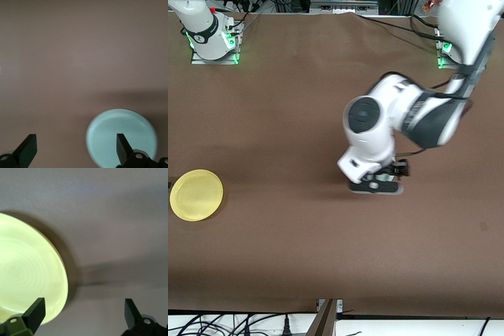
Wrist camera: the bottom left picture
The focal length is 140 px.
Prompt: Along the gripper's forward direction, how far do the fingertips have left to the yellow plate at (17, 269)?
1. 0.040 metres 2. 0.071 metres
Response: 1

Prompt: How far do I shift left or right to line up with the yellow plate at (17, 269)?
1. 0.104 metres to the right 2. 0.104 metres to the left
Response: 2

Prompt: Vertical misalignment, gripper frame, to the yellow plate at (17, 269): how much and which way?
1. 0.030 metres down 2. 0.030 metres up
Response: 2

